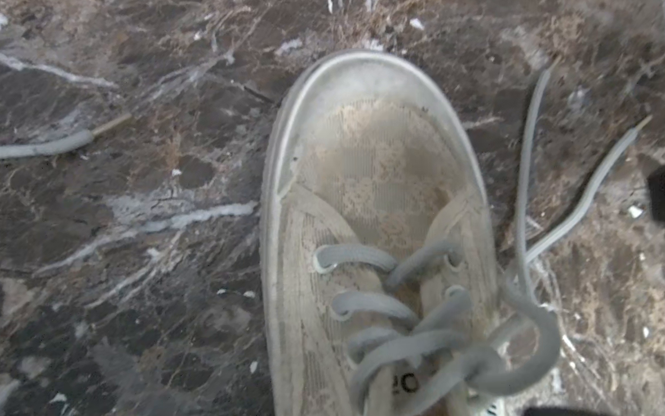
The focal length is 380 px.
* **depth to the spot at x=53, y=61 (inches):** 8.0
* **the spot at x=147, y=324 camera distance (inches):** 6.5
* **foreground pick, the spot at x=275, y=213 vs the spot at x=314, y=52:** spot at x=275, y=213
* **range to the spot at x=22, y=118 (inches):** 7.6
